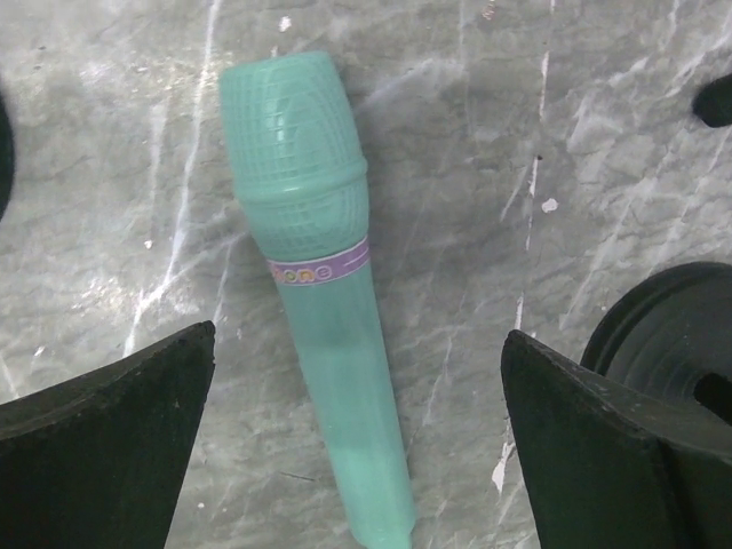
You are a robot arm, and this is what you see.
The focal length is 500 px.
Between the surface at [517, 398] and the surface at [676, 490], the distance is 6.8 centimeters.
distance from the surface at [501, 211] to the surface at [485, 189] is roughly 1.2 centimeters
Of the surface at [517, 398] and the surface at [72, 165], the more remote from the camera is the surface at [72, 165].
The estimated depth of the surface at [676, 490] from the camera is 6.2 centimeters.
